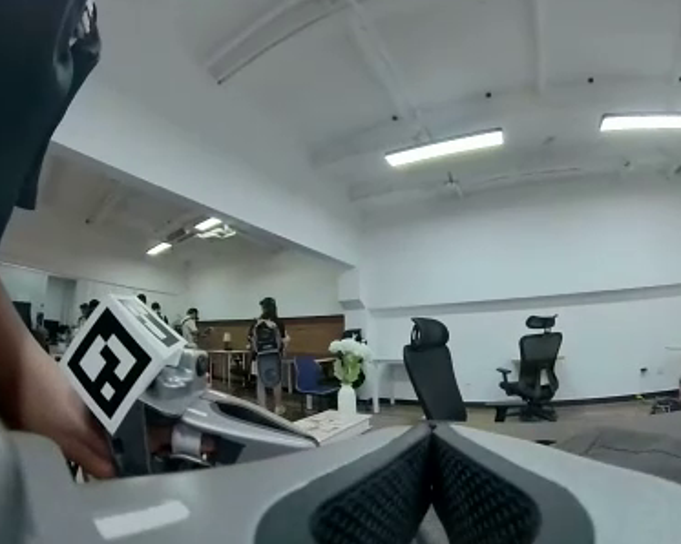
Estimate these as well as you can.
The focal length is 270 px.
Please verify whether the lens is less than 4 ft from pixel 585,72. Yes or no?
=> no
Please verify whether the lens is less than 5 ft from pixel 303,114. Yes or no?
=> no
Please verify whether the lens is less than 3 ft from pixel 539,395. Yes or no?
=> no
Please verify whether the lens is less than 2.7 ft from pixel 596,55. Yes or no?
=> no
Please verify whether the lens is less than 10 ft from pixel 395,318. Yes or no?
=> no
Please verify whether the lens is less than 2.7 ft from pixel 632,366. Yes or no?
=> no
camera to pixel 329,300 distance pls
=> Along the camera's viewing axis, pixel 329,300 is 15.1 ft out.
